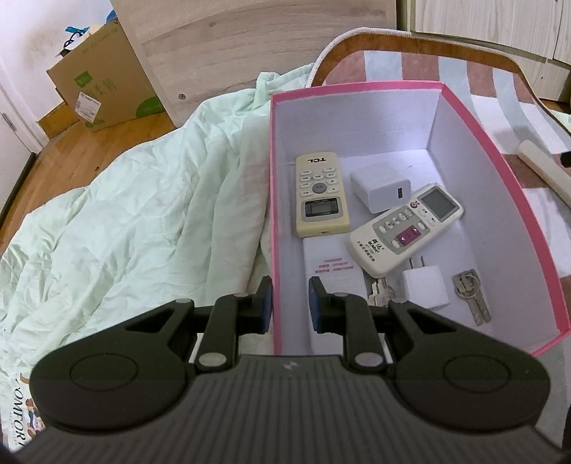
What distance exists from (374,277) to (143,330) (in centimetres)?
19.5

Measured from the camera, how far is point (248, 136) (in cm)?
35.5

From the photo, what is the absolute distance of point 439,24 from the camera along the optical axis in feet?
0.916

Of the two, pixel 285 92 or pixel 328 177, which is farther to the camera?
pixel 328 177

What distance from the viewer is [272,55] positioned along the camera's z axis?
375 millimetres

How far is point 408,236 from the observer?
0.768 ft

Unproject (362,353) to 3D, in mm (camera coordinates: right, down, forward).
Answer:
(19, 34, 62)

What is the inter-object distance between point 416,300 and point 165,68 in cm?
50.2

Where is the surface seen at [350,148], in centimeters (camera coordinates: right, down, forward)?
(7.8, -9.4, 32.2)

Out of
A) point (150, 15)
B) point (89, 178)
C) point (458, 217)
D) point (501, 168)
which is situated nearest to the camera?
point (501, 168)

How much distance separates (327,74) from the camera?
374 millimetres

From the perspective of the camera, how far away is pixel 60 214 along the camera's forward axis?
37.9cm

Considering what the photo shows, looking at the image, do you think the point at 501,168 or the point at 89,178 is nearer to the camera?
the point at 501,168

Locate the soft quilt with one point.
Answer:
[125,221]

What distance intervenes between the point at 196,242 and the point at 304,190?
0.138m

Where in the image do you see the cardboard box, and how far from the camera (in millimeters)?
(515, 191), 158 millimeters

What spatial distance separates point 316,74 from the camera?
37.6 centimetres

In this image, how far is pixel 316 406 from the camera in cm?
4.6

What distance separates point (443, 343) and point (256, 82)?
463mm
